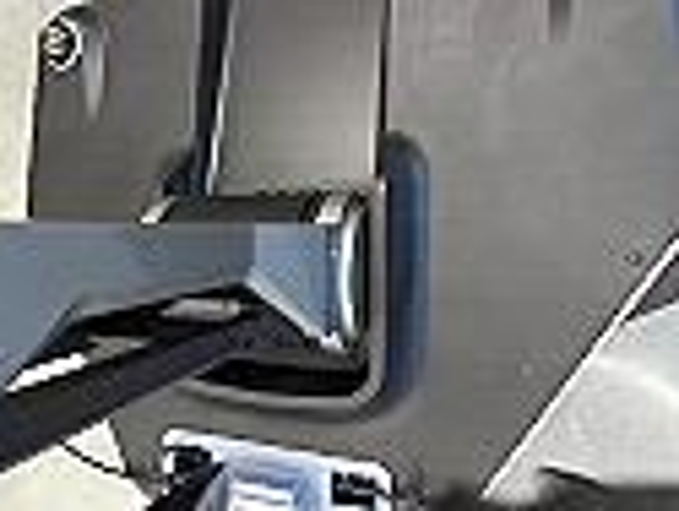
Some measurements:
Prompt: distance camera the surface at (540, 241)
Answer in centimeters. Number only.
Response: 36.6

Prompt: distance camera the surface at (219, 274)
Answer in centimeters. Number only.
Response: 21.2

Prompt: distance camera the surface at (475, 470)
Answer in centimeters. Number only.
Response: 36.5

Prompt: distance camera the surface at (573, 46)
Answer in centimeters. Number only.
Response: 37.2

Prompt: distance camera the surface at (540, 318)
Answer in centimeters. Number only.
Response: 36.1

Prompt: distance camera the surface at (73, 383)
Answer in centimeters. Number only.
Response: 15.6

